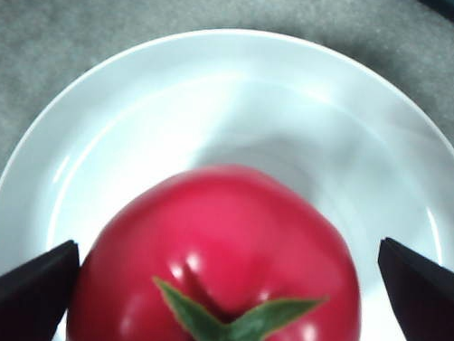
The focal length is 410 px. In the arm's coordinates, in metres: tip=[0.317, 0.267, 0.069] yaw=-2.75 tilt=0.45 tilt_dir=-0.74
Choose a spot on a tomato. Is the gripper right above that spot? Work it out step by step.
Tomato: pixel (234, 241)
Where the gripper would land: (232, 252)
Offset right in the picture ~ 0.007 m
Offset up in the picture ~ 0.008 m
Picture right, in the arm's axes = (cos(yaw), sin(yaw)) = (cos(-2.75), sin(-2.75)) = (-0.924, -0.382)
Picture up, in the arm's axes = (-sin(yaw), cos(yaw)) = (0.382, -0.924)
Move = offset right * picture right + offset up * picture up = 0.007 * (-0.924, -0.382) + 0.008 * (0.382, -0.924) = (-0.003, -0.010) m
Target = tip + move = (0.317, 0.267) + (-0.003, -0.010) = (0.314, 0.257) m
Length of the move = sqrt((-0.003)**2 + (-0.010)**2) = 0.010 m
Lined up (within 0.02 m)? 0.010 < 0.02, so yes
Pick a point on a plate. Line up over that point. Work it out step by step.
Plate: pixel (274, 103)
Where the gripper would land: (232, 252)
Offset right in the picture ~ 0.010 m
Offset up in the picture ~ 0.050 m
Picture right, in the arm's axes = (cos(yaw), sin(yaw)) = (cos(-2.75), sin(-2.75)) = (-0.924, -0.382)
Picture up, in the arm's axes = (-sin(yaw), cos(yaw)) = (0.382, -0.924)
Move = offset right * picture right + offset up * picture up = 0.010 * (-0.924, -0.382) + 0.050 * (0.382, -0.924) = (0.010, -0.050) m
Target = tip + move = (0.317, 0.267) + (0.010, -0.050) = (0.327, 0.217) m
Length of the move = sqrt(0.010**2 + (-0.050)**2) = 0.051 m
Already lined up (within 0.02 m)? 0.051 >= 0.02, so no
